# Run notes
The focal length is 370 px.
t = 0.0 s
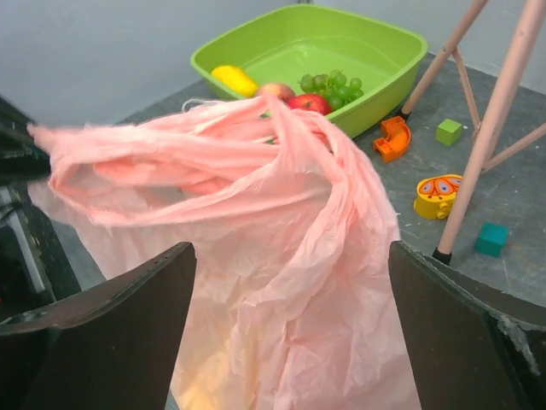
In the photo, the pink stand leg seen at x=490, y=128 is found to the right of the gripper.
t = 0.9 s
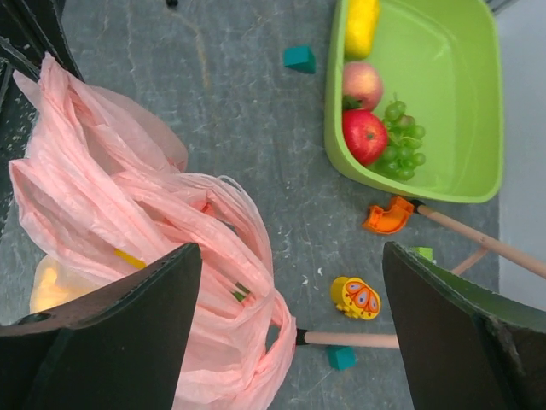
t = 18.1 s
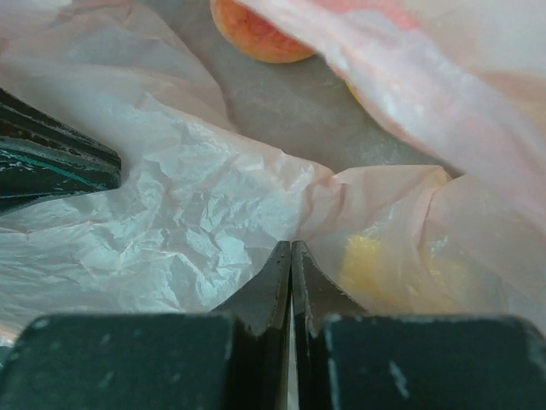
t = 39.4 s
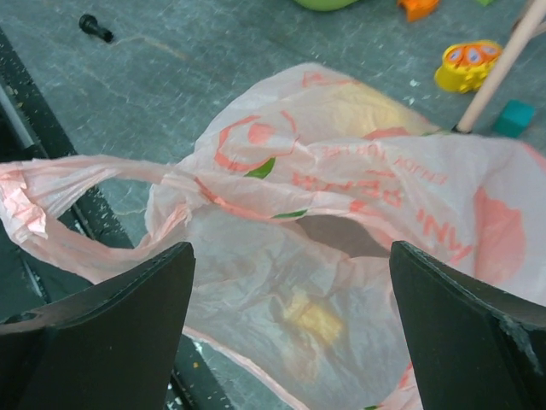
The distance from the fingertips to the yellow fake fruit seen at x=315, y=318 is 18cm.
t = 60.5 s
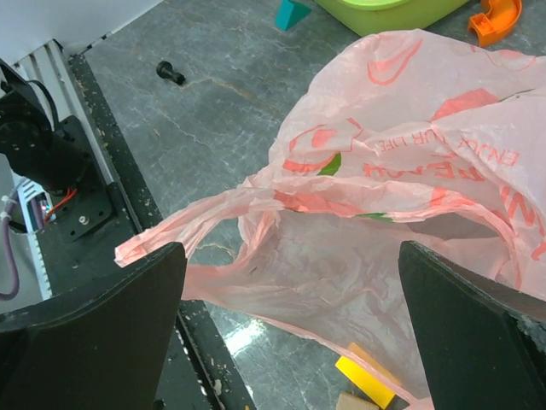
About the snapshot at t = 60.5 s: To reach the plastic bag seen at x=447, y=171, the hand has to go right.
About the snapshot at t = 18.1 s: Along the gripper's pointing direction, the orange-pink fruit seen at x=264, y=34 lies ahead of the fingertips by 9cm.
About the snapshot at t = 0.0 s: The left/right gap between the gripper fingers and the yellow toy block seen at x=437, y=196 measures 17cm right.
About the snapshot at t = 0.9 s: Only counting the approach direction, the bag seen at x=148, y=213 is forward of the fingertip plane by 3cm.
